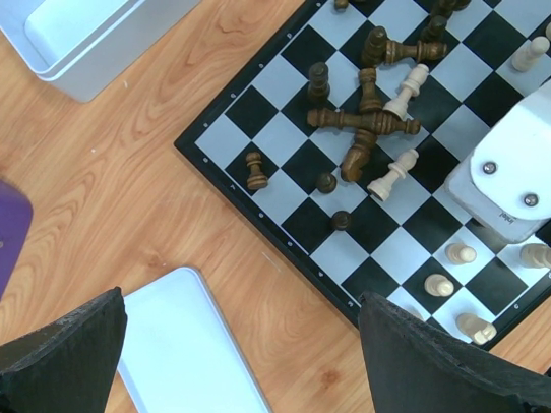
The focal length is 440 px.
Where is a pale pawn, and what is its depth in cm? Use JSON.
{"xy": [410, 86], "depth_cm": 31.3}
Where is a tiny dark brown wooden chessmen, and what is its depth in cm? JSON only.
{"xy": [257, 182], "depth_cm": 33.4}
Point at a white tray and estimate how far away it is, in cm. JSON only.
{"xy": [200, 404], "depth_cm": 36.7}
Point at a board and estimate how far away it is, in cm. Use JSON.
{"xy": [379, 256], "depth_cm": 33.1}
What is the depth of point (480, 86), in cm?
31.9
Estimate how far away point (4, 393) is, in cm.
7.2
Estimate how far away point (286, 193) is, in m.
0.34
